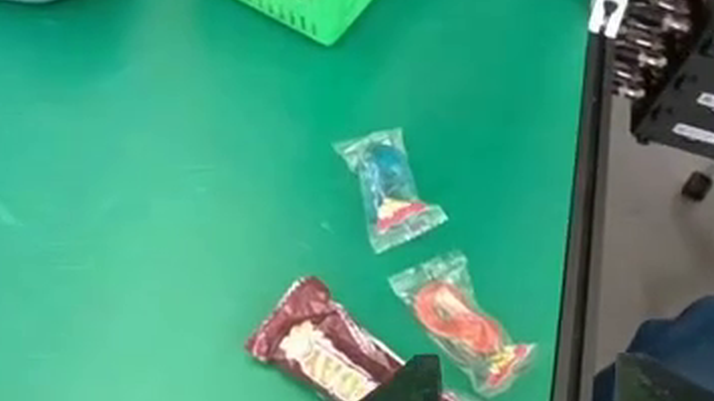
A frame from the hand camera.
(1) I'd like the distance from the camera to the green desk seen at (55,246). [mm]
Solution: That's 309 millimeters.
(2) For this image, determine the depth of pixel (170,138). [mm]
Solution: Around 347 millimeters.
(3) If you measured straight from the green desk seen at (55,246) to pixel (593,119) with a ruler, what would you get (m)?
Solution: It comes to 0.296 meters.
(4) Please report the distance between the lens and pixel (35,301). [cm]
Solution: Depth: 29.4 centimeters.
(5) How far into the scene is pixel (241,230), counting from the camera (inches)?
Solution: I'd say 12.7 inches.
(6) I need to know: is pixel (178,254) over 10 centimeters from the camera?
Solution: Yes.
